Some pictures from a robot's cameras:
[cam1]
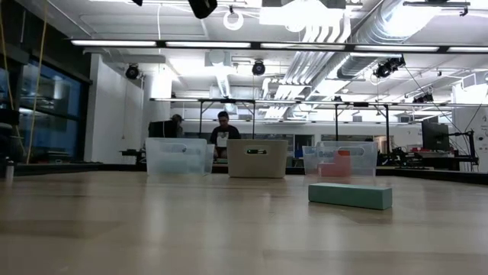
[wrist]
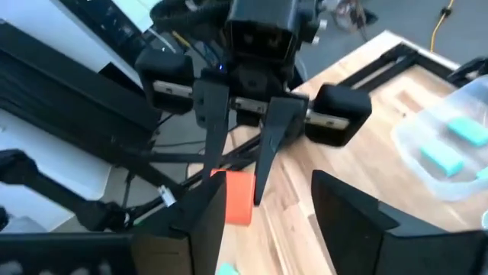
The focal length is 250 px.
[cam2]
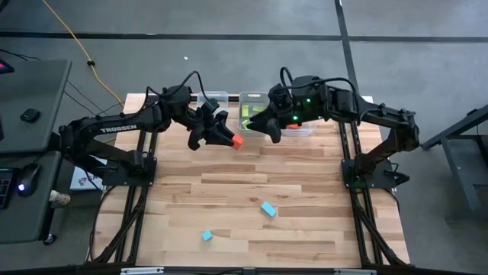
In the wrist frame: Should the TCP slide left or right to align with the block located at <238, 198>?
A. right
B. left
B. left

